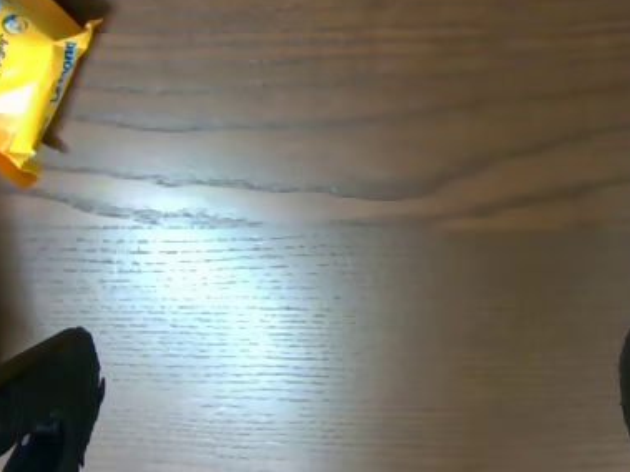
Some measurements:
In this image, the crinkled yellow snack packet sits on the gripper's left.
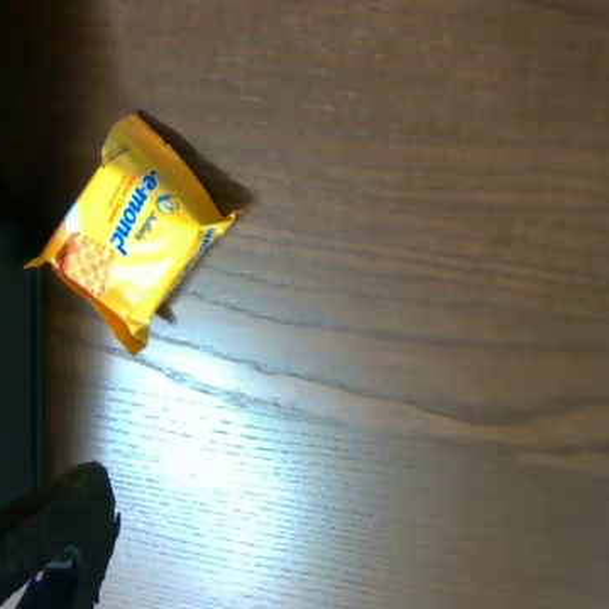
In this image, the crinkled yellow snack packet near (144, 222) sits on the gripper's left.
